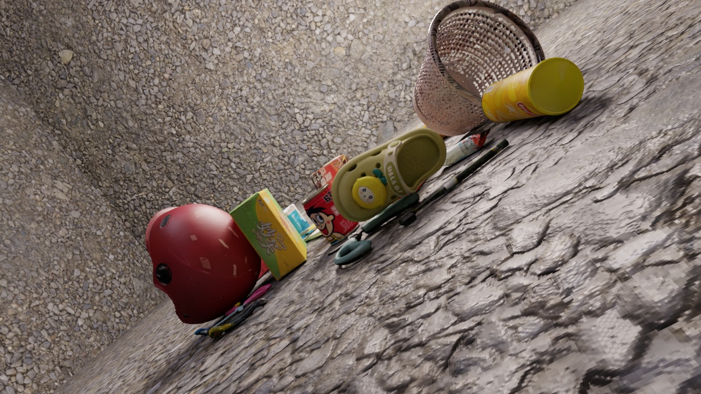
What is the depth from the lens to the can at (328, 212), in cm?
89.6
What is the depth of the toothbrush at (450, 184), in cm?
66.9
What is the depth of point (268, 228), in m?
0.981
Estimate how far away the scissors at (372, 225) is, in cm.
73.7
